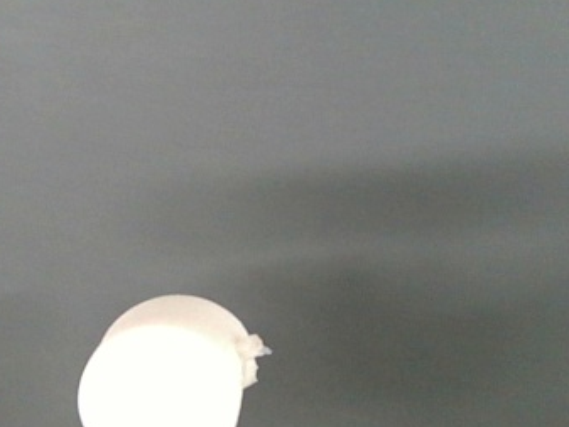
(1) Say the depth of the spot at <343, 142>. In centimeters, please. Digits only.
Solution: 27.5
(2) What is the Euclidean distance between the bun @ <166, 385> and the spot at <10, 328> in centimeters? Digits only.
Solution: 17.5
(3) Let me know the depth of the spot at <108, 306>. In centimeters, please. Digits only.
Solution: 27.9
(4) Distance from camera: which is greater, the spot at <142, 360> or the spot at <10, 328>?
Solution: spot at <10, 328>
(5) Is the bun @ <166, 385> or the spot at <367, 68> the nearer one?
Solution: bun @ <166, 385>
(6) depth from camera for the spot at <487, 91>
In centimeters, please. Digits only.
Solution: 27.7
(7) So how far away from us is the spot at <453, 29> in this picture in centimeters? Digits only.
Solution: 27.0
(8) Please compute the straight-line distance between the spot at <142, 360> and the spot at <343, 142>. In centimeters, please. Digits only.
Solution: 16.4
